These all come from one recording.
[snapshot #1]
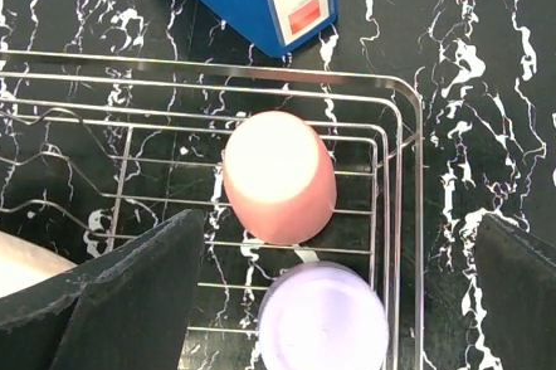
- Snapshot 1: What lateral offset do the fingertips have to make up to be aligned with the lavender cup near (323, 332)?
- Should be 0.6 cm to the left.
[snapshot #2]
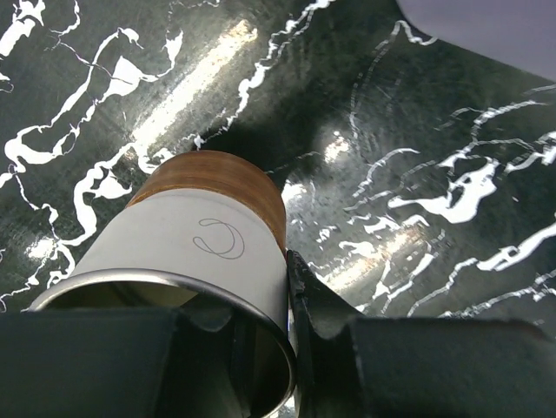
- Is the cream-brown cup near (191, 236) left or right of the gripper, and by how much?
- It comes to 2.2 cm to the left.
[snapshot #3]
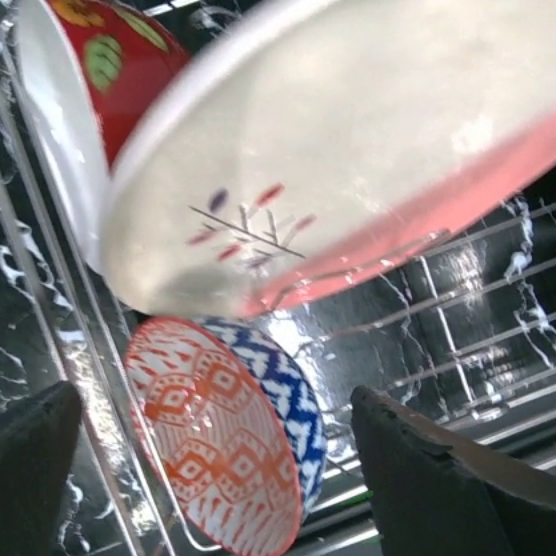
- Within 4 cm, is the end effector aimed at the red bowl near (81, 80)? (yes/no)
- No
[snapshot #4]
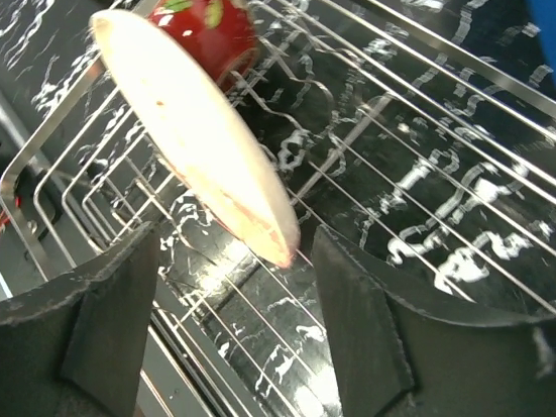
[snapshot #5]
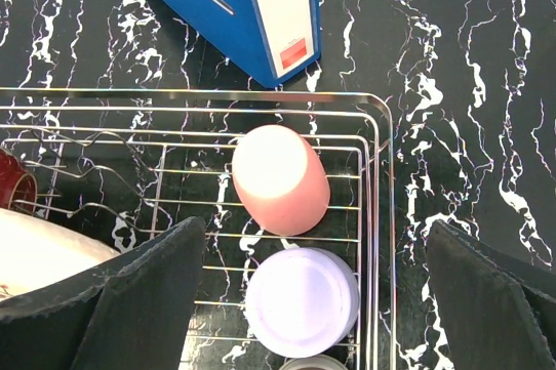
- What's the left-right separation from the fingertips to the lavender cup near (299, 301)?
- 0.7 cm to the left or so.
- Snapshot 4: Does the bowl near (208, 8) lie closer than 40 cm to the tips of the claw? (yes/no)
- Yes
